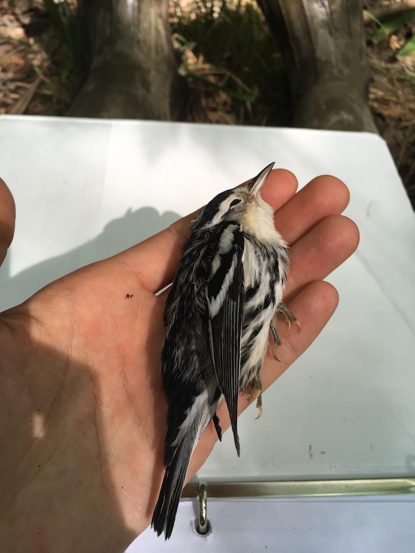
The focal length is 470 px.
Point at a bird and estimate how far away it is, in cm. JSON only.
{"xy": [218, 326], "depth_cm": 14.1}
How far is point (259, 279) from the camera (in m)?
0.15
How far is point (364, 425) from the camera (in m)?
0.18
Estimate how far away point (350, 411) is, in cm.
18.2
